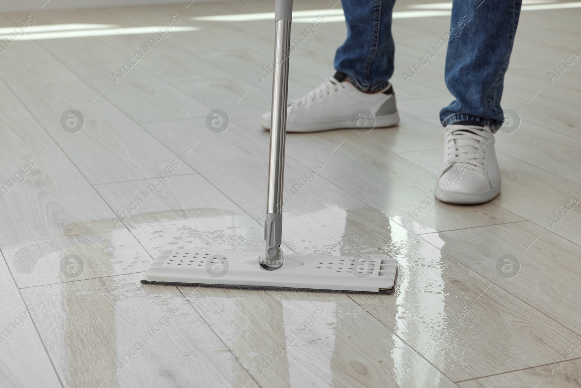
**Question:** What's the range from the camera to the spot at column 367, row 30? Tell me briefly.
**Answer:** Roughly 2.06 m.

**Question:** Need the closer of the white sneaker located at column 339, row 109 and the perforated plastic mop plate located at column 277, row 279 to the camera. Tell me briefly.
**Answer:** The perforated plastic mop plate sits closer.

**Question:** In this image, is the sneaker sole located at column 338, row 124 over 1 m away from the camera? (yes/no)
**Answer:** Yes.

